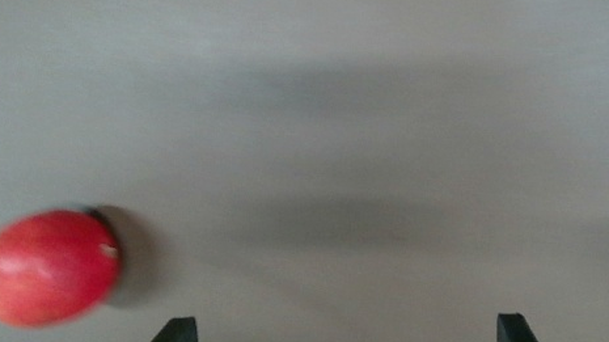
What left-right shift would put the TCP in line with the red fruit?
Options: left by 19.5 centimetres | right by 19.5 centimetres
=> left by 19.5 centimetres
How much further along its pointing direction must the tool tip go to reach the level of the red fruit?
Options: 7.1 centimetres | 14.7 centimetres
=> 14.7 centimetres
